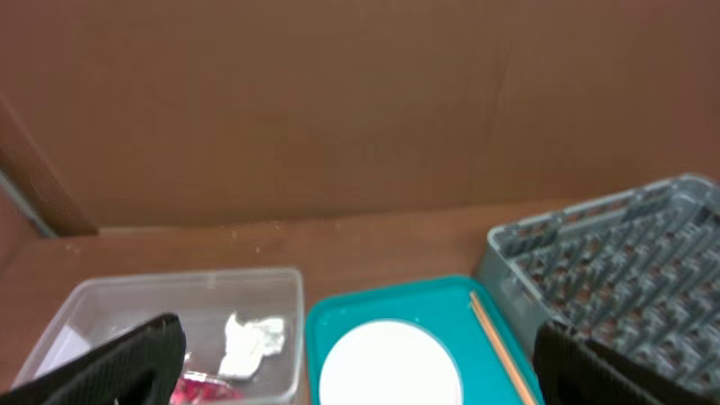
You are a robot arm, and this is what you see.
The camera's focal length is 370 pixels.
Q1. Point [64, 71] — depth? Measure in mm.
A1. About 544 mm.

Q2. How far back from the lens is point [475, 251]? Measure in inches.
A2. Its depth is about 27.4 in.

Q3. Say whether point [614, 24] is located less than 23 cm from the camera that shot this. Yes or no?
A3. no

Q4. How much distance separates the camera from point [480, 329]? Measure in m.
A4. Around 0.565 m.

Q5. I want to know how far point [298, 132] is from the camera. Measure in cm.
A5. I'd say 63.8 cm.

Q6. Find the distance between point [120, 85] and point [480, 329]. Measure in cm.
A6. About 67.3 cm apart.

